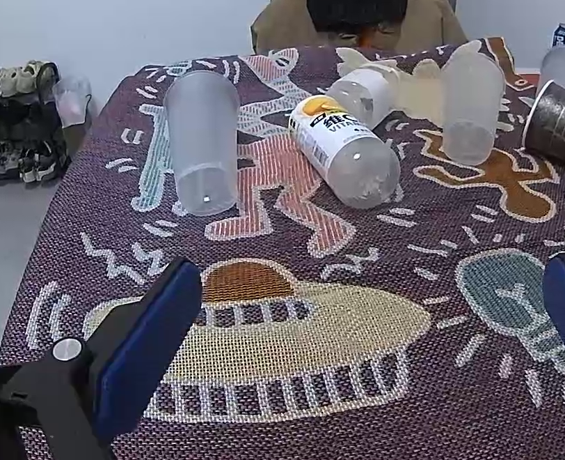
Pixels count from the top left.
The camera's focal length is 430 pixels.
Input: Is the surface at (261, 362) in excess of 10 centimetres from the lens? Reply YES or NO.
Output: YES.
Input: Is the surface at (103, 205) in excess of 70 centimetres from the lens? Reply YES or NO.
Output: NO.
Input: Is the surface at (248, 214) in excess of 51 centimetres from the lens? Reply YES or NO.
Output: NO.
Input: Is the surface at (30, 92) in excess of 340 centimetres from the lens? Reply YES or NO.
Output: NO.
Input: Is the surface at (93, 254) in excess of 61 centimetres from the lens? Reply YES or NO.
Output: NO.
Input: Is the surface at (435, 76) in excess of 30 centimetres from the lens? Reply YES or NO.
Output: YES.
